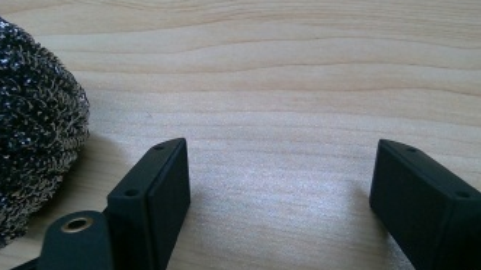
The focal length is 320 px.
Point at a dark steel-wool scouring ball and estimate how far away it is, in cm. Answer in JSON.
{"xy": [19, 103], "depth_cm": 7.6}
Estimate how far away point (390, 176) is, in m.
0.08
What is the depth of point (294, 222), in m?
0.10
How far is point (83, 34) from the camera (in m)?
0.15
